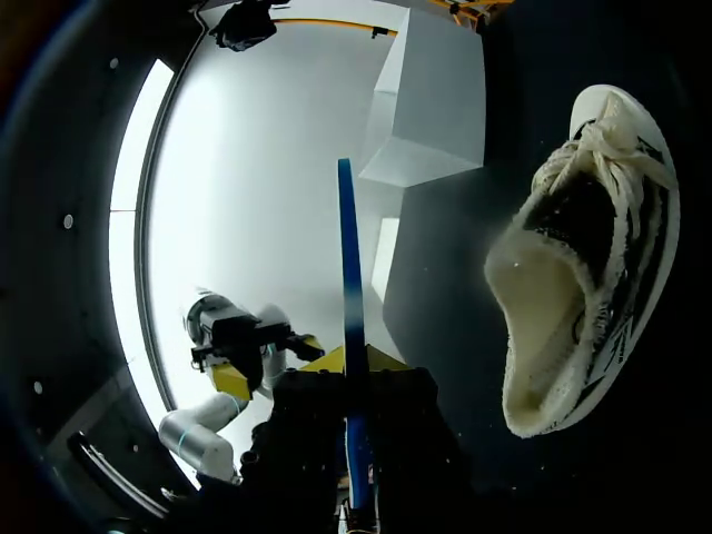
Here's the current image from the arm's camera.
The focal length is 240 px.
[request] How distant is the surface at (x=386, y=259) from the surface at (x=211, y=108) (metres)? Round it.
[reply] Best guess: 1.61 metres.
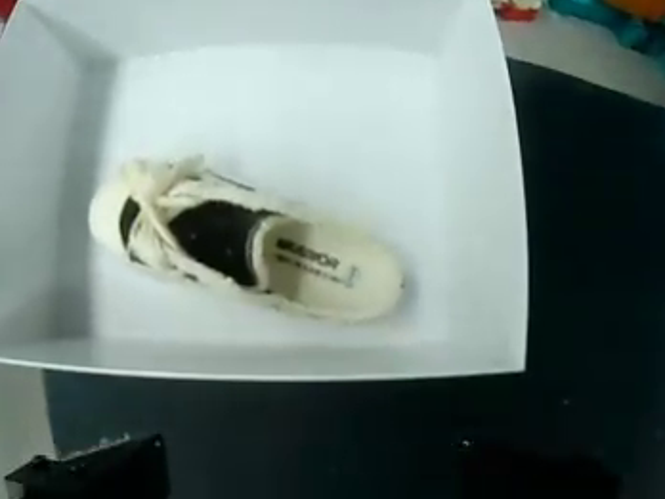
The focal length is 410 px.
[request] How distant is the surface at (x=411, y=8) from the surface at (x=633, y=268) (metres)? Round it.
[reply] Best guess: 0.36 metres.
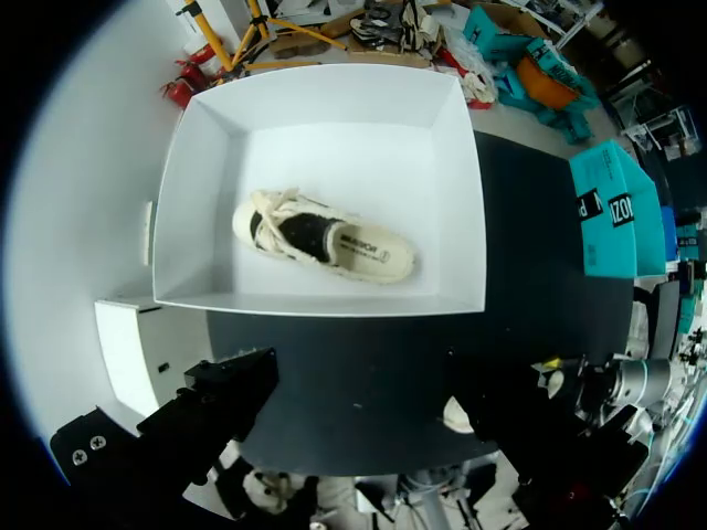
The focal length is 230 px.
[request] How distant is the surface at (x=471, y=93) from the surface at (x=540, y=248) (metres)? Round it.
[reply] Best guess: 1.28 metres.
